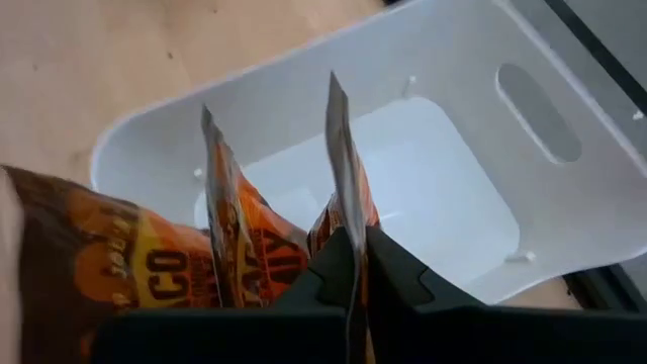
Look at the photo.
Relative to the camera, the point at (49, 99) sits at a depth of 23.2 cm.
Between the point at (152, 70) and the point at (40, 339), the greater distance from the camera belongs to the point at (152, 70).
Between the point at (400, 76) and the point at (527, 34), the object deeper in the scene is the point at (400, 76).
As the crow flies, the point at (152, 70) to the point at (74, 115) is 6.2 cm.
